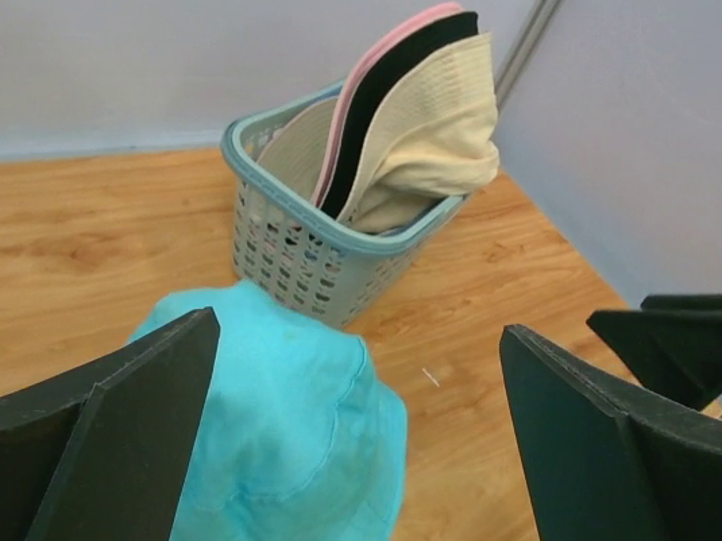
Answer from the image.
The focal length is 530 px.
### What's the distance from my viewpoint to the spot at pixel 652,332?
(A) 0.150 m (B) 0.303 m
(B) 0.303 m

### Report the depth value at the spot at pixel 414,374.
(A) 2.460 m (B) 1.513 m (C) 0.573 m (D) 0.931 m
(C) 0.573 m

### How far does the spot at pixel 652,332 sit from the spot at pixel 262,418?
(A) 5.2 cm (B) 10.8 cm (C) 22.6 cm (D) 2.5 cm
(C) 22.6 cm

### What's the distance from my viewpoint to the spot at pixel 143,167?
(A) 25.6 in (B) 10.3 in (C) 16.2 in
(A) 25.6 in

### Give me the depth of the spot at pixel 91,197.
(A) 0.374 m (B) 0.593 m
(B) 0.593 m

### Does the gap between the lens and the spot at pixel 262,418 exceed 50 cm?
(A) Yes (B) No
(B) No

